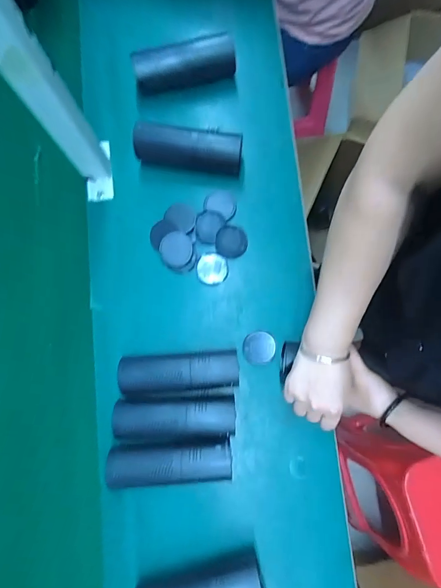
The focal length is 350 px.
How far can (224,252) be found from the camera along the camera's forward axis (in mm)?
546

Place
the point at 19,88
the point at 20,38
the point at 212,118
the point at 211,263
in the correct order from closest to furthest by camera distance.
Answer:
1. the point at 20,38
2. the point at 19,88
3. the point at 211,263
4. the point at 212,118

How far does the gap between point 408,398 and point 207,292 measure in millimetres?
315

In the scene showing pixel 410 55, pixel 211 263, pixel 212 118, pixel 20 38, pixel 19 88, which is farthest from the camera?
pixel 410 55

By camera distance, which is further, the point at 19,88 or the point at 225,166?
the point at 225,166

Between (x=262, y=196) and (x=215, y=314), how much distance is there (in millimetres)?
251

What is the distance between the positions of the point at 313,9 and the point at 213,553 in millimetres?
1020

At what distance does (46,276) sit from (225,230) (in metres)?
0.362

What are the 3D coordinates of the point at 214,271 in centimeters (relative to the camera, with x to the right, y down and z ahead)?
(-0.8, -3.3, 54.2)

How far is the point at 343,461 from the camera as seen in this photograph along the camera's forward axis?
3.293 feet

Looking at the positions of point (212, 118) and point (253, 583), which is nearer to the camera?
point (253, 583)

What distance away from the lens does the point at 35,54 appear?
381 millimetres

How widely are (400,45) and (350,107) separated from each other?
0.272m

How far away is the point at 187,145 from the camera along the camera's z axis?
0.545 m

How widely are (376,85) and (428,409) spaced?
154.3 cm

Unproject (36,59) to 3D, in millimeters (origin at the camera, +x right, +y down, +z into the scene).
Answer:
(-184, -236, 382)

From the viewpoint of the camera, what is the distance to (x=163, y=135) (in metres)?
0.540

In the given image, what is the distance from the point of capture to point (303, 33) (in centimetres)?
80.5

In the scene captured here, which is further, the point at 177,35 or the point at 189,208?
the point at 177,35

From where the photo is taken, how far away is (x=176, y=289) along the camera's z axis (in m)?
0.544

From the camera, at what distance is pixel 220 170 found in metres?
0.576

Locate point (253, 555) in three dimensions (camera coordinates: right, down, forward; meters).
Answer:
(0.046, 0.362, 0.450)

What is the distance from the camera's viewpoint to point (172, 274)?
54.3 centimetres
